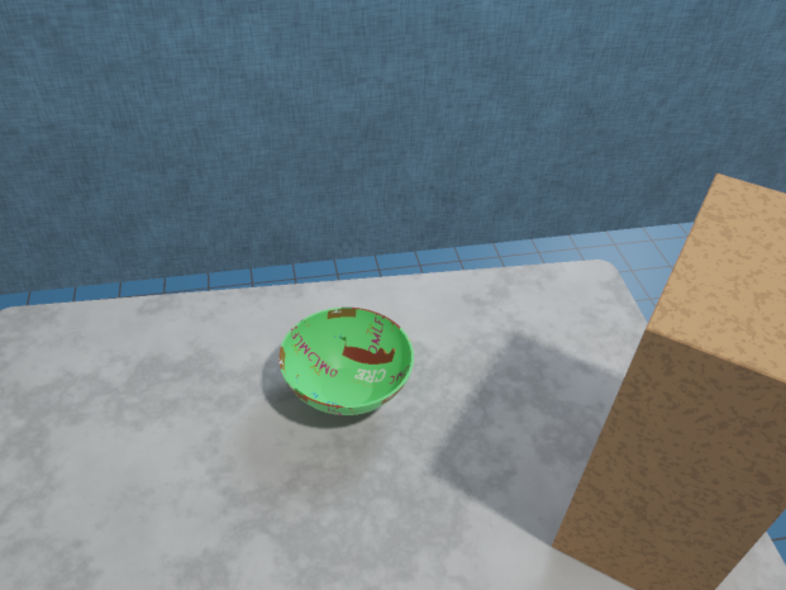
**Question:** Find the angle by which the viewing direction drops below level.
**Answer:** 43 degrees

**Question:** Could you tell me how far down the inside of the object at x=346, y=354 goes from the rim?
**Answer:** 0.040 m

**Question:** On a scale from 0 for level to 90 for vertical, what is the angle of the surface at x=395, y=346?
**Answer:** 60 degrees

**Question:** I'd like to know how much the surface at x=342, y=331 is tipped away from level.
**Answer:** 55 degrees

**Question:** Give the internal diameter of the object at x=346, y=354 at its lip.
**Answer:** 0.100 m

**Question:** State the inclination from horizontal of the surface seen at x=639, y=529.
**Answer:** 90 degrees

